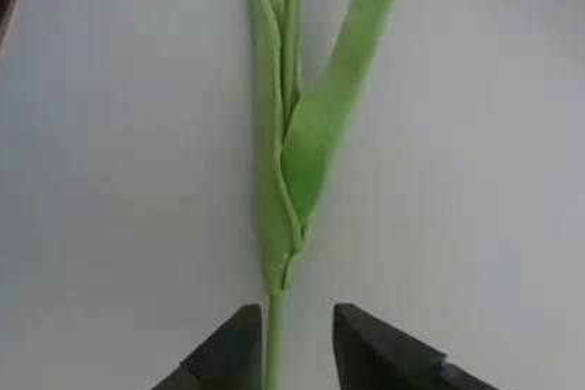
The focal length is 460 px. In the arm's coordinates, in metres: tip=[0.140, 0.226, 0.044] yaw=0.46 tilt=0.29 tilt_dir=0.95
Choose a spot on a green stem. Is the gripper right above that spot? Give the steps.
Green stem: pixel (273, 308)
Spot straight below the gripper: (246, 278)
Error right in the picture ≈ 0.008 m
Error up in the picture ≈ -0.011 m
Picture right, in the arm's axes = (cos(yaw), sin(yaw)) = (cos(0.46), sin(0.46)) = (0.896, 0.444)
Picture up, in the arm's axes = (-sin(yaw), cos(yaw)) = (-0.444, 0.896)
Move = error right · picture right + error up · picture up = 0.008 · (0.896, 0.444) + (-0.011) · (-0.444, 0.896) = (0.012, -0.006) m
Target = tip + move = (0.140, 0.226) + (0.012, -0.006) = (0.152, 0.220) m
Length of the move = √(0.012² + (-0.006)²) = 0.013 m
Lined up (within 0.02 m)? 0.013 < 0.02, so yes
